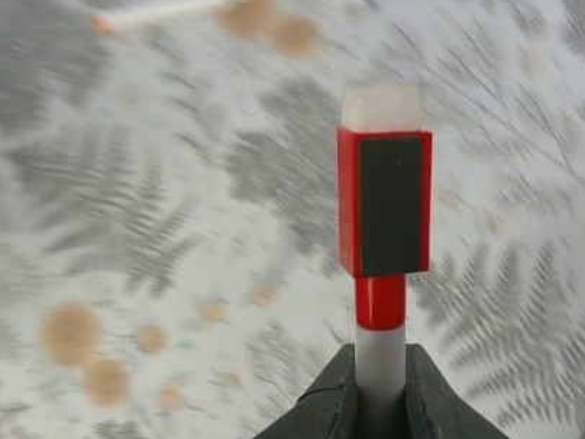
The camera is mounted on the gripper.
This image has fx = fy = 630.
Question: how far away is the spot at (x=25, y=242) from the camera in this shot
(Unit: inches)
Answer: around 17.4 in

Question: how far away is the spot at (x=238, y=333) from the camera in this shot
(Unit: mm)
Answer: around 384 mm

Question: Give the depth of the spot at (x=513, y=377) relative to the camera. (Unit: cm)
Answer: around 32.9 cm

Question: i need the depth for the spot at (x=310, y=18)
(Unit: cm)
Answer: around 41.9 cm

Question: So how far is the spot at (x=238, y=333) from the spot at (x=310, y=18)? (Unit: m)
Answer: around 0.207 m

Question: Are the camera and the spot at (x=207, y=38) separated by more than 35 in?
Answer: nope

